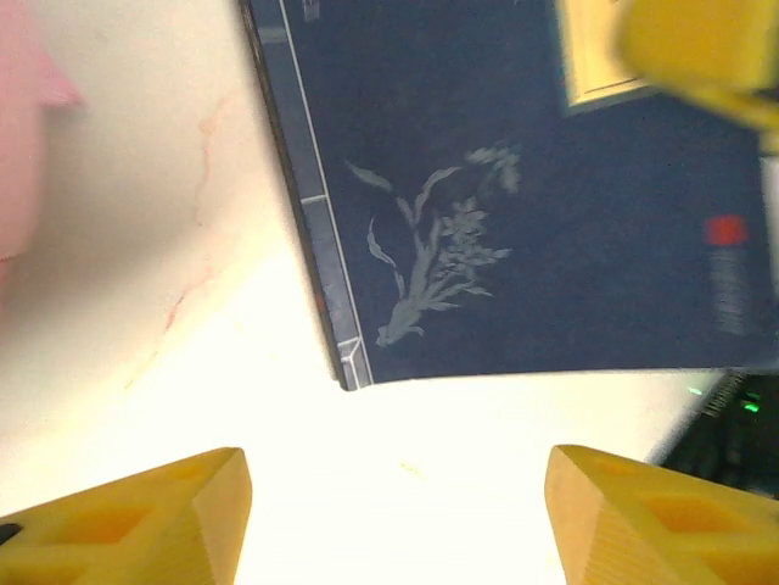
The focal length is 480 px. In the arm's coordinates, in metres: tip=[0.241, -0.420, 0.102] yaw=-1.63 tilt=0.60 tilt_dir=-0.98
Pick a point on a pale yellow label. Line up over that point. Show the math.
Pale yellow label: at (597, 76)
Spot straight below the gripper: (284, 373)
Offset right in the picture ≈ 0.066 m
Offset up in the picture ≈ 0.087 m
Picture right, in the arm's axes = (cos(yaw), sin(yaw)) = (cos(-1.63), sin(-1.63)) = (-0.059, -0.998)
Picture up, in the arm's axes = (-sin(yaw), cos(yaw)) = (0.998, -0.059)
Move = offset right × picture right + offset up × picture up = 0.066 × (-0.059, -0.998) + 0.087 × (0.998, -0.059) = (0.083, -0.071) m
Goal = tip + move = (0.241, -0.420) + (0.083, -0.071) = (0.324, -0.491) m
Length of the move = √(0.083² + (-0.071)²) = 0.109 m
Already lined up (within 0.02 m)? 0.109 ≥ 0.02, so no
